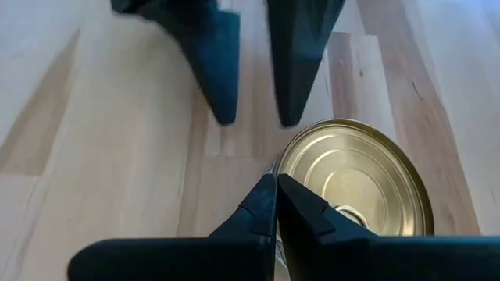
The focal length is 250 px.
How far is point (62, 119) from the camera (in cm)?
16.5
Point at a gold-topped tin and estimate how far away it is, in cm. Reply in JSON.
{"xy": [341, 158], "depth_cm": 13.7}
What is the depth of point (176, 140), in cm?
16.5
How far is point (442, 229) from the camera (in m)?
0.156
